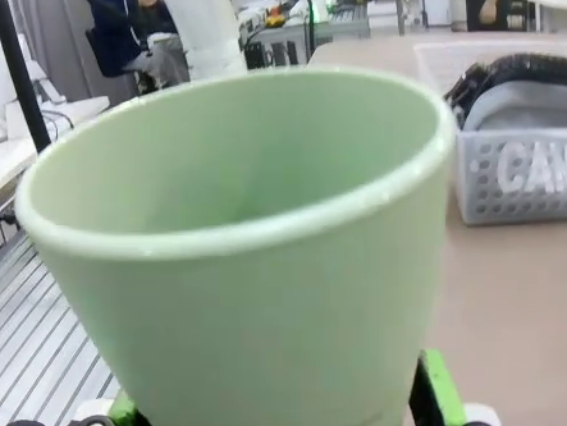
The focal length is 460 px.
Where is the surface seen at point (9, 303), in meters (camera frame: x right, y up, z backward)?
(-0.387, -0.129, -0.570)

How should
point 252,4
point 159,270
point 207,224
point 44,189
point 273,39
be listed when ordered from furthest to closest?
point 252,4, point 273,39, point 207,224, point 44,189, point 159,270

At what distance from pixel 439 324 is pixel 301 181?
0.522 ft

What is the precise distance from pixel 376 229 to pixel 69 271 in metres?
0.049

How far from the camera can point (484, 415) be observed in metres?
0.101

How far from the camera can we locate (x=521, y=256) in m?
0.281

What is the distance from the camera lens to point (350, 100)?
104mm

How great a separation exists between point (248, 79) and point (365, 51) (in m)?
0.810

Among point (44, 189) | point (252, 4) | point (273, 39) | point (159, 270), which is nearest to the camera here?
point (159, 270)

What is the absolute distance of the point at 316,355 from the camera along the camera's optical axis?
0.068 metres

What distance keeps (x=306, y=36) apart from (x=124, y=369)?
2.188 metres

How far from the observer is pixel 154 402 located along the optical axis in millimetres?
83

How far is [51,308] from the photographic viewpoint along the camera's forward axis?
0.549m

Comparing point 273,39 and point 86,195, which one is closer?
point 86,195

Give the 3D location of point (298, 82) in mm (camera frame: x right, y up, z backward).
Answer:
(4, 33, -115)

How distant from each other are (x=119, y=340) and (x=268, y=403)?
28 millimetres

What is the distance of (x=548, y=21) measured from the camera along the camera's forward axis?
1365mm

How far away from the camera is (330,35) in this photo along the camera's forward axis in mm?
2161

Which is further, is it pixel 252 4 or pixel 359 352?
pixel 252 4

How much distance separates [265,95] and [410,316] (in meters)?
0.072

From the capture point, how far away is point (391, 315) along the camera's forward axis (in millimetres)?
73

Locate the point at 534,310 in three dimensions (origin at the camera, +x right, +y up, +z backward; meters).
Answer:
(0.146, -0.056, -0.239)

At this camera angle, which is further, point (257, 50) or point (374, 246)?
point (257, 50)
